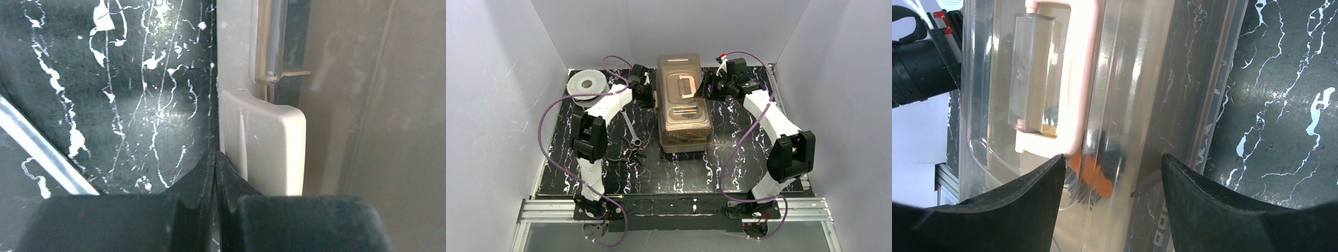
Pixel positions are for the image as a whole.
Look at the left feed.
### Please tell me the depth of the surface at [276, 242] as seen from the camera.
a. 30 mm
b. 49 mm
a. 30 mm

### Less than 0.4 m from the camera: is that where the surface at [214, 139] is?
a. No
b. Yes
b. Yes

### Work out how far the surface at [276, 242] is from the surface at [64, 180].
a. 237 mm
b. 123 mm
a. 237 mm

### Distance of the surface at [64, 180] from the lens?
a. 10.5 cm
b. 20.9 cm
b. 20.9 cm

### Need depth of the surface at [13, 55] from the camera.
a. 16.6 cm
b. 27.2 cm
a. 16.6 cm

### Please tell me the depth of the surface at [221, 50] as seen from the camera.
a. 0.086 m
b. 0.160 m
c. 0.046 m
b. 0.160 m

